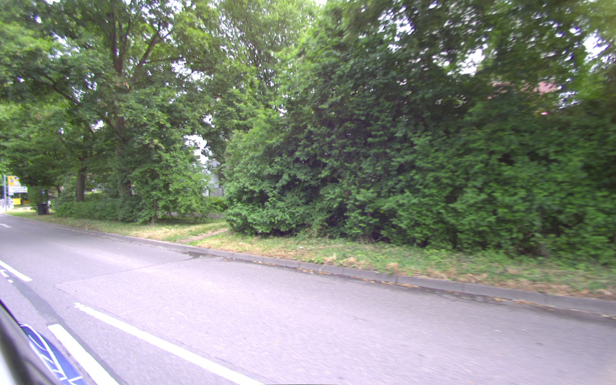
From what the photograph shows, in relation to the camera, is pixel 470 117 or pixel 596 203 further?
pixel 470 117

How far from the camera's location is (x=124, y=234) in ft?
38.9

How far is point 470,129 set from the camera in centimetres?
566

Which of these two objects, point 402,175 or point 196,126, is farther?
point 196,126

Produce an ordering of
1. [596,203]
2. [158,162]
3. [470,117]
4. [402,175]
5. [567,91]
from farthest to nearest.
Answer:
[158,162] → [402,175] → [470,117] → [567,91] → [596,203]

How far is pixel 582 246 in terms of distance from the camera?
16.9 feet

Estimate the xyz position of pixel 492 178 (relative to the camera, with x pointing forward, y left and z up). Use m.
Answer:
(5.63, -3.33, 0.21)

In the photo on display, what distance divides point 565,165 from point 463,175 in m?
1.45

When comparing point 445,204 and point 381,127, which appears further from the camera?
point 381,127

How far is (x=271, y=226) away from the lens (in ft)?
29.0

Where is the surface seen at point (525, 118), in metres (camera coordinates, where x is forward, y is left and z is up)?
(5.38, -3.73, 1.20)

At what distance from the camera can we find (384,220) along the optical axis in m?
7.65

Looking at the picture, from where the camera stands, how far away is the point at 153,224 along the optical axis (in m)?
13.5

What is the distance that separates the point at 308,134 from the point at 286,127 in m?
1.03

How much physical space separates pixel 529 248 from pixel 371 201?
293 cm

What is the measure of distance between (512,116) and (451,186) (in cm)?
150

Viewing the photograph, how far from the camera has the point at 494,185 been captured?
5.74 meters

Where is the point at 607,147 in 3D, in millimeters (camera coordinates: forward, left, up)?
(4720, -4488, 636)

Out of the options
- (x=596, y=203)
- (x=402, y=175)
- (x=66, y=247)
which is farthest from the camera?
(x=66, y=247)

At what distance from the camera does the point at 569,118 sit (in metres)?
5.04

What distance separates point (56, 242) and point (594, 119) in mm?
15252

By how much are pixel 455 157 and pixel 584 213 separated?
207cm

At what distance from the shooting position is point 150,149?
12083 millimetres
